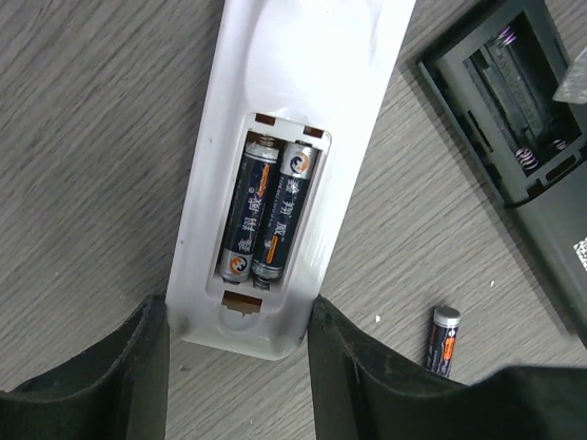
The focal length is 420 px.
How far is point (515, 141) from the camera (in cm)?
13.5
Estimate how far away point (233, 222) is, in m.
0.127
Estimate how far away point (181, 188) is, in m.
0.138
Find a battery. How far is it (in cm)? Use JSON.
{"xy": [260, 155], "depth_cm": 12.0}
